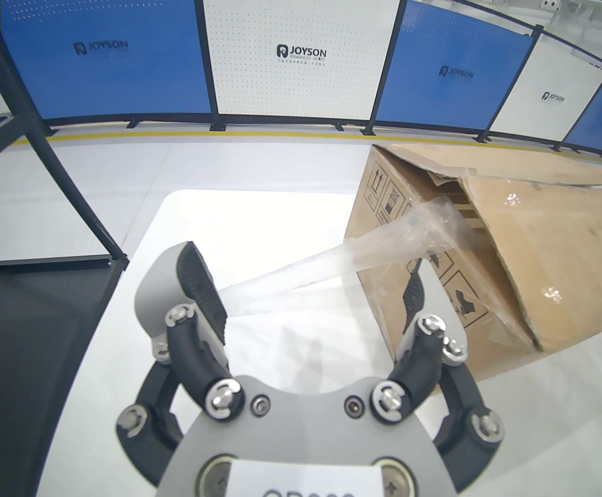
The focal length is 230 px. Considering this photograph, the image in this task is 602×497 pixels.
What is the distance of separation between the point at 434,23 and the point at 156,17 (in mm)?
2191

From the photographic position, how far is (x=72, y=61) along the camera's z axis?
5.025 ft

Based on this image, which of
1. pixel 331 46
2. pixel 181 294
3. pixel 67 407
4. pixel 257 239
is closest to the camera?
pixel 181 294

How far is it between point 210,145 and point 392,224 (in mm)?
2094

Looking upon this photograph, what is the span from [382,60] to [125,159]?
2.268 m

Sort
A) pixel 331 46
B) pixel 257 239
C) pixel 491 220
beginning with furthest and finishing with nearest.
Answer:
pixel 331 46, pixel 257 239, pixel 491 220

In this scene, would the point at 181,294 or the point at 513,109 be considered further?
the point at 513,109

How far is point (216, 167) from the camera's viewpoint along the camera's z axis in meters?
1.658

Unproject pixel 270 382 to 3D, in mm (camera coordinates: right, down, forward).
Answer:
(-36, 141, 232)

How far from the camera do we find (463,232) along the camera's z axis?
0.526 feet

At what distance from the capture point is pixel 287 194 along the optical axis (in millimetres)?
451

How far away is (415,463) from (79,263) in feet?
2.455

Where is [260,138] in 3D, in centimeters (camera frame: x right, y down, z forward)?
(-40.3, -100.5, 202.7)

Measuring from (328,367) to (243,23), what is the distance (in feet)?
7.621

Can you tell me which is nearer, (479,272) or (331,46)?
(479,272)

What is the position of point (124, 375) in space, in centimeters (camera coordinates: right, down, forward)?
(-18.8, 13.2, 22.1)

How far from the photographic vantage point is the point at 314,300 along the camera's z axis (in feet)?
0.986

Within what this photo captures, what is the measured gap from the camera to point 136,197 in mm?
1348

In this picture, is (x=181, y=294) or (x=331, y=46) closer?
(x=181, y=294)

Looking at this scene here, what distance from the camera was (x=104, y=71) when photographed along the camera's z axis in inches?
64.07

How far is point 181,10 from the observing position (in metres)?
1.467

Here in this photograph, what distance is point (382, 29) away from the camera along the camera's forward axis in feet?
5.667

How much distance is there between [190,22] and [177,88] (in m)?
0.491
